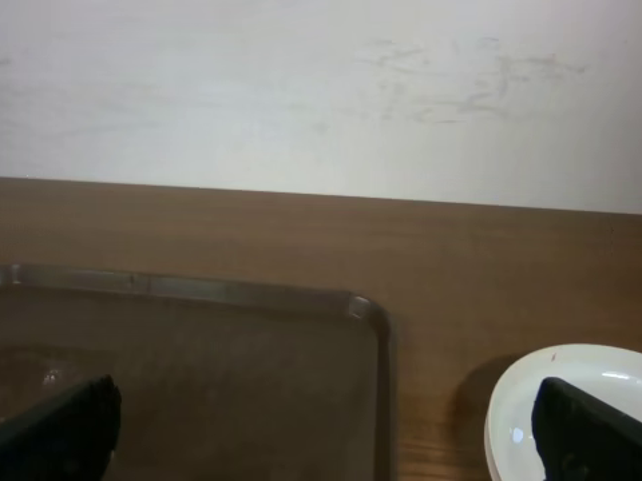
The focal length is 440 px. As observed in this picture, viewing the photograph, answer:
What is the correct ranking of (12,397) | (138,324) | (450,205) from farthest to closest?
(450,205)
(138,324)
(12,397)

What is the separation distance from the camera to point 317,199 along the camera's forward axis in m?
0.63

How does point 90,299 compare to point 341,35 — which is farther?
point 341,35

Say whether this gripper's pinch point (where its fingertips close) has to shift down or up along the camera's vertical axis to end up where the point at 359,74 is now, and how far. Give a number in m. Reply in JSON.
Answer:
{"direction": "up", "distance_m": 0.250}

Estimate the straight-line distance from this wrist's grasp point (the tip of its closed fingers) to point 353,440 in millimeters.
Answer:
207

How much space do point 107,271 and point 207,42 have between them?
12.87 inches

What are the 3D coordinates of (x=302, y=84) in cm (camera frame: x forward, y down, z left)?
(57.5, -20.7, 2.4)

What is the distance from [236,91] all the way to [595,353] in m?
0.51

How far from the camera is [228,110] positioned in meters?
0.60

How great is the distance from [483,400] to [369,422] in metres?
0.09

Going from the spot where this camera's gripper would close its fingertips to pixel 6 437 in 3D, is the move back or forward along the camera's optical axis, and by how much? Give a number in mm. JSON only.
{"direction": "back", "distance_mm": 30}

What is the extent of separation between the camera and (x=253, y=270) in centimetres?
45.9

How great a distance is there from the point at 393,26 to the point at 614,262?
1.241 feet

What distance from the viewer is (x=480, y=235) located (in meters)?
0.53

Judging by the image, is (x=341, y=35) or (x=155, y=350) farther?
(x=341, y=35)

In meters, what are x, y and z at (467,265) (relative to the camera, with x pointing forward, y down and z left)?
(0.475, 0.027, -0.161)

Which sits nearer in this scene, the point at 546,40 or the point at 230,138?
the point at 546,40

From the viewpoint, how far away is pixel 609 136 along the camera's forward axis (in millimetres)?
558

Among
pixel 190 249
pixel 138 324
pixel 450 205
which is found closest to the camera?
pixel 138 324

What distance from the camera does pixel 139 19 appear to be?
56.0 cm

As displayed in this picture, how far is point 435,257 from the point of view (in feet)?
1.60

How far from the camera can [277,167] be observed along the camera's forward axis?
63.5cm

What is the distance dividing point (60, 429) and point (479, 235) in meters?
0.52

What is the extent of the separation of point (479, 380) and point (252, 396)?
0.17m

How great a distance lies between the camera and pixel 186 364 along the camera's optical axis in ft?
1.11

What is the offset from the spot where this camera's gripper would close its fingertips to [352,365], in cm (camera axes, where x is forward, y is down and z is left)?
(24.3, 6.3, -2.4)

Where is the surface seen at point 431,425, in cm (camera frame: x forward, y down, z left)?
(29.1, 12.5, -7.4)
